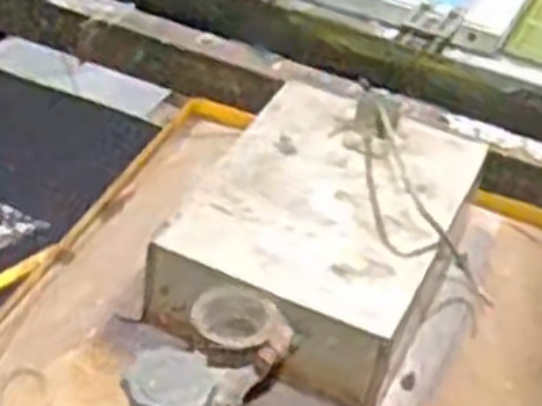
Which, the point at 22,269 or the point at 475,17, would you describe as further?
the point at 475,17

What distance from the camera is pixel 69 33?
1136 mm

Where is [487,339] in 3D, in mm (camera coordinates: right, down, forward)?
(136, 86, 721)

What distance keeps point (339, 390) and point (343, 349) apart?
0.03m

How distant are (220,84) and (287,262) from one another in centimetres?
49.8

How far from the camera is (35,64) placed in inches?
44.28

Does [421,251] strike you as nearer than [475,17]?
Yes

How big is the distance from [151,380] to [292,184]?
21.1 cm

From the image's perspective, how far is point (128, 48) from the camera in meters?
1.12

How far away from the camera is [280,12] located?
119.3 cm

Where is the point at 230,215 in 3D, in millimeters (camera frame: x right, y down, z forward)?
(-24, 7, 657)

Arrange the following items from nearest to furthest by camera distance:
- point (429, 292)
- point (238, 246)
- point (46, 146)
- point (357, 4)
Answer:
point (238, 246)
point (429, 292)
point (46, 146)
point (357, 4)

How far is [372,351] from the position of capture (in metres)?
0.61

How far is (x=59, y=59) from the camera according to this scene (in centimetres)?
112.4

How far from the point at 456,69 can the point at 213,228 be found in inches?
21.90

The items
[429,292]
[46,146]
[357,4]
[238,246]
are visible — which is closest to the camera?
[238,246]

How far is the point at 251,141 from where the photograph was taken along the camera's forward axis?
72.1 centimetres

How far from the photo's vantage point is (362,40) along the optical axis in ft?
3.80

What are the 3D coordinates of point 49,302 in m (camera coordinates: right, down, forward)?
(-0.150, 0.067, 0.746)

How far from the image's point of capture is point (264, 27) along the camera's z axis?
119.2cm

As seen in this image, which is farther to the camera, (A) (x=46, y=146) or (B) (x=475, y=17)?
(B) (x=475, y=17)

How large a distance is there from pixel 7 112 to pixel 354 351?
584 mm

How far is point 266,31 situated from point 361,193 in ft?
1.75
